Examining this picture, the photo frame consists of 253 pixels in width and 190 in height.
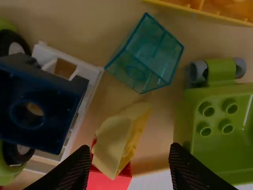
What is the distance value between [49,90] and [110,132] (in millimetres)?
41

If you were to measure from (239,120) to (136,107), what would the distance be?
6.5 centimetres

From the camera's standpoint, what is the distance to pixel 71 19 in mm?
95

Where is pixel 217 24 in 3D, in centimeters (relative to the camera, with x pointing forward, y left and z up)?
(10.2, -5.9, 4.9)

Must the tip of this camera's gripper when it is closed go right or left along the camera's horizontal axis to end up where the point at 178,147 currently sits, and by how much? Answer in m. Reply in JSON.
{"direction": "right", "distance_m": 0.026}

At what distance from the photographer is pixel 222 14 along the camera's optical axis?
0.084 metres

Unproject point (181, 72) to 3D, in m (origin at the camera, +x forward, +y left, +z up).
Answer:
(0.114, -0.038, 0.017)

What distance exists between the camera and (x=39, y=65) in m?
0.090

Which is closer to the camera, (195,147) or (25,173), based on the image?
(195,147)

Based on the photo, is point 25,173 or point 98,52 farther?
point 25,173

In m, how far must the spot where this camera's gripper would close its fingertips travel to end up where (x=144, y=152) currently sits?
0.048

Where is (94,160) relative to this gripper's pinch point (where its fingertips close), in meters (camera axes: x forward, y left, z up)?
(0.003, 0.023, -0.007)

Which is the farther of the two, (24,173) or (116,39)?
(24,173)

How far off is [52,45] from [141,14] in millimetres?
61

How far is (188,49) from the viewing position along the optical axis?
0.352 feet

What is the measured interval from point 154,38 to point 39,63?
69 millimetres

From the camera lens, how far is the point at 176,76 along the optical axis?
114 mm

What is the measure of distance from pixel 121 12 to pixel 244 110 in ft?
0.313

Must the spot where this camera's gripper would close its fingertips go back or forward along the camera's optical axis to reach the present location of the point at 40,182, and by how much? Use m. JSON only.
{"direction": "back", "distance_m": 0.040}

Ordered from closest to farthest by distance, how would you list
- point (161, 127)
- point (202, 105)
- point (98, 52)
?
1. point (202, 105)
2. point (98, 52)
3. point (161, 127)

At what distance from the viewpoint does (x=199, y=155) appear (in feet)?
0.311

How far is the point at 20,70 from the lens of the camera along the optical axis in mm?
68

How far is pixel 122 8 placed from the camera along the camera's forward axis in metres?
0.095

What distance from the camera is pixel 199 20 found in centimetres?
10.1

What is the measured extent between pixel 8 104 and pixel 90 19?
0.217 feet

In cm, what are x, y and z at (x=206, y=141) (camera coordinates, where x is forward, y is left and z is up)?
(9.6, -4.8, -2.8)

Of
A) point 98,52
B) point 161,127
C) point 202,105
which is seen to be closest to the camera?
point 202,105
